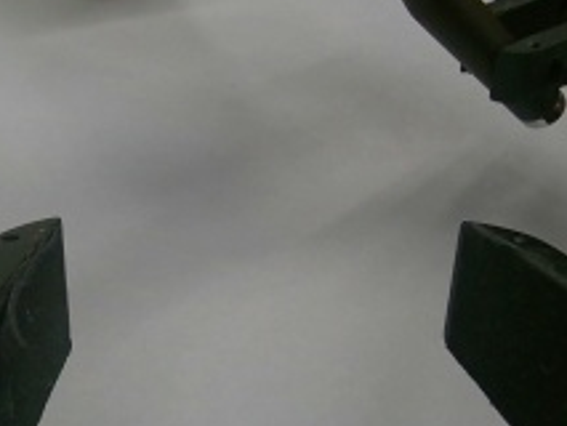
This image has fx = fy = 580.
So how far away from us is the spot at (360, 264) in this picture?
25.7 centimetres
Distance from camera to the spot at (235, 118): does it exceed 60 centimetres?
No
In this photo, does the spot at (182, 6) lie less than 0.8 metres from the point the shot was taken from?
Yes
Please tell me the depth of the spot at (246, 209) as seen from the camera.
24.0 centimetres
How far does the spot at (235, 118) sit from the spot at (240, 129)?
0.6 centimetres
